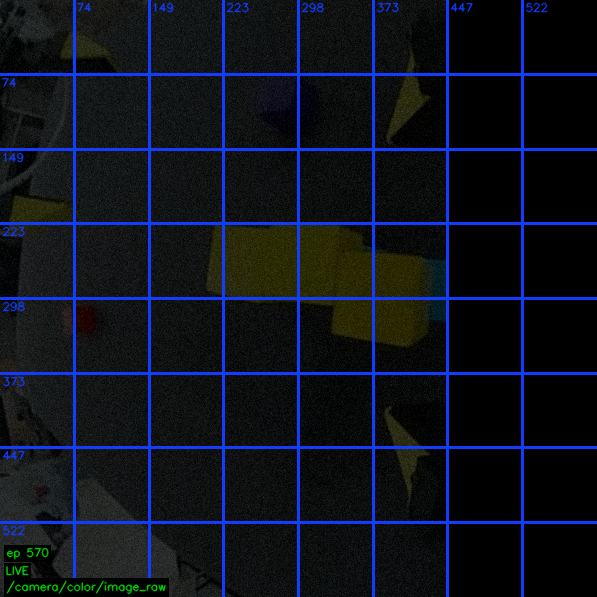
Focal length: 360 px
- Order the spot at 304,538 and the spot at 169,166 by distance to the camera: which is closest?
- the spot at 304,538
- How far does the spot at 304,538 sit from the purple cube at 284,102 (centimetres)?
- about 32.2 cm
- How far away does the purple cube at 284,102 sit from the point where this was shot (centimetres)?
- about 20.5 cm
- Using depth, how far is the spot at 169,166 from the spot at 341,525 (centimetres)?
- about 34.1 cm
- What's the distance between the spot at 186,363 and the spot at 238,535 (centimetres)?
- about 16.8 cm
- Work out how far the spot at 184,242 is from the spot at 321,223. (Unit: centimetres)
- about 12.8 cm
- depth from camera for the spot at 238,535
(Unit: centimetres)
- about 27.2 cm
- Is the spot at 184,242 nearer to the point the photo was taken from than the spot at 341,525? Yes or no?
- no
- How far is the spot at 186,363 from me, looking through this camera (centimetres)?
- about 30.6 cm
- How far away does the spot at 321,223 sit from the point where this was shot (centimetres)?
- about 22.3 cm
